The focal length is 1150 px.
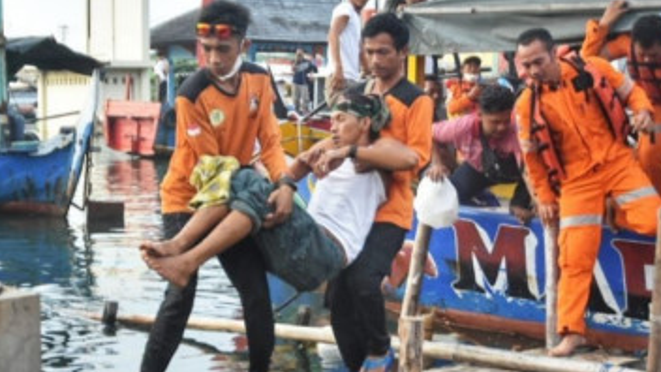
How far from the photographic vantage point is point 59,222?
1979 centimetres

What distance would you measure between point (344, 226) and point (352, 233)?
53 millimetres

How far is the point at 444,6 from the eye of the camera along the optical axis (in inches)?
401

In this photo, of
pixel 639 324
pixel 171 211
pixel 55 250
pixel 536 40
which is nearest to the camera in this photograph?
pixel 171 211

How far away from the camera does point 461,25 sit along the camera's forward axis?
9.94 metres

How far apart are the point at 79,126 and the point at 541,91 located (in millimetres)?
13376

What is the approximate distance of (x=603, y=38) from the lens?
29.1 feet

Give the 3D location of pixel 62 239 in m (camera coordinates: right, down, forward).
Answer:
(-4.13, 0.83, 17.55)

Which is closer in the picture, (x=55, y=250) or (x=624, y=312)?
(x=624, y=312)

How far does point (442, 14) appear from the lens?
10.0 metres

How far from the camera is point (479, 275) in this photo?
994 cm

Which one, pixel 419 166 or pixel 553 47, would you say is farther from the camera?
pixel 553 47

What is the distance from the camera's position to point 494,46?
9.66m

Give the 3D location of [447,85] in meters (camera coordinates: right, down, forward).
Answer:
(1.26, -1.08, 12.64)

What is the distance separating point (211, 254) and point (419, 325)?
3.88 ft

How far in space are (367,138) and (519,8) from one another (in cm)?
424

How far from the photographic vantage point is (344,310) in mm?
5654

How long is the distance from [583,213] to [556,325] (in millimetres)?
742

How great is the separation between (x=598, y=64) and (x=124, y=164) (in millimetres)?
25531

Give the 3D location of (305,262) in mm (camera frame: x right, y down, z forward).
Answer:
(-114, 341, 5180)

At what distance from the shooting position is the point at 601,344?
29.6 feet

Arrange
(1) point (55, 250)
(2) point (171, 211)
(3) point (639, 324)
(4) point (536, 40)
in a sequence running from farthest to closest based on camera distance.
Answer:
(1) point (55, 250) > (3) point (639, 324) > (4) point (536, 40) > (2) point (171, 211)

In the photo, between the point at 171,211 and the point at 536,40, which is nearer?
the point at 171,211
